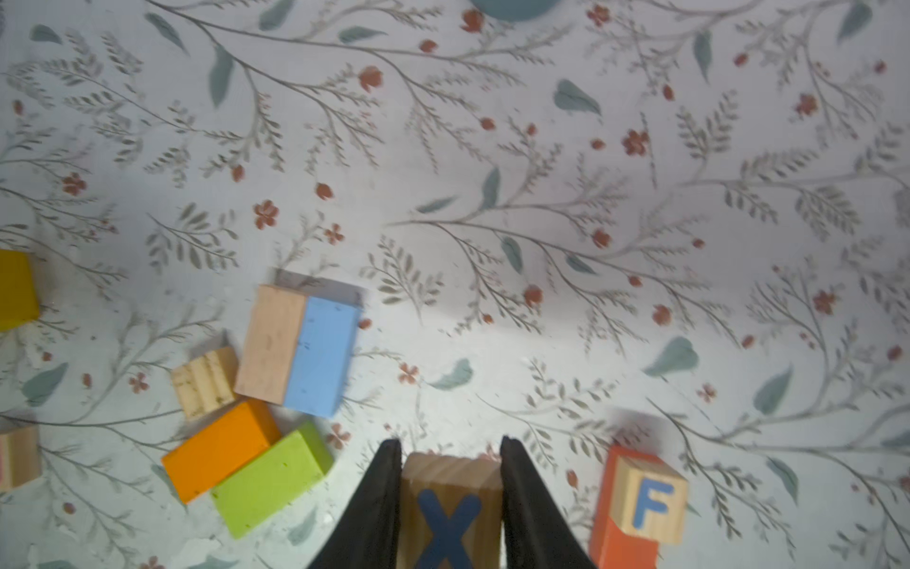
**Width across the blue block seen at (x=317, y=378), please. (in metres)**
About 0.031 m

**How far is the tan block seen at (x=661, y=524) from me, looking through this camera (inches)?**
About 6.2 in

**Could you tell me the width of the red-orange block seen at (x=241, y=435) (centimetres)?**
About 2.9 cm

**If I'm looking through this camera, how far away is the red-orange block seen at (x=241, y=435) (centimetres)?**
About 18.0 cm

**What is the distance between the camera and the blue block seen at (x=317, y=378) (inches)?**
About 7.1 in

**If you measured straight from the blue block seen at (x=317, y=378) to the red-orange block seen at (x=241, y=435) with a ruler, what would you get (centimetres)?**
About 5.3 cm

